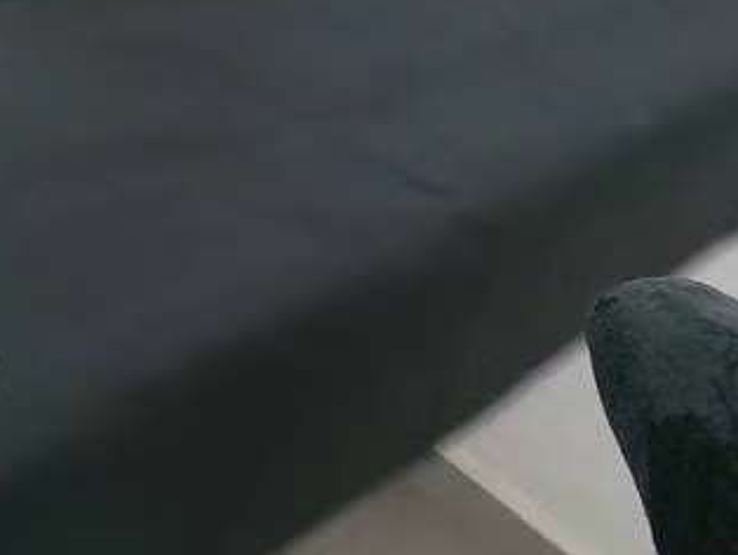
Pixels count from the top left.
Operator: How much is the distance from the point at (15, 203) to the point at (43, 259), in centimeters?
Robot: Just about 2.7 centimeters.
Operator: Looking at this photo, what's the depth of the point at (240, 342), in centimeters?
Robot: The depth is 23.4 centimeters.
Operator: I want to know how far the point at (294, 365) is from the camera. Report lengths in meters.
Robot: Depth: 0.249 meters.
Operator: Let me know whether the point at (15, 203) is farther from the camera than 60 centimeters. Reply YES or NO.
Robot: NO
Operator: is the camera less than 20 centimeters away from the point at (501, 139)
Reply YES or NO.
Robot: NO
